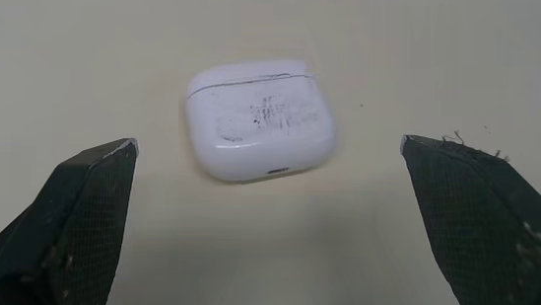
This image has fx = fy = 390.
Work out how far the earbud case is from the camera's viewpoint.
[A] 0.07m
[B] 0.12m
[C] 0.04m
B

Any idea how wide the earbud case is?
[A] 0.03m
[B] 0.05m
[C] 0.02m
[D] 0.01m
B

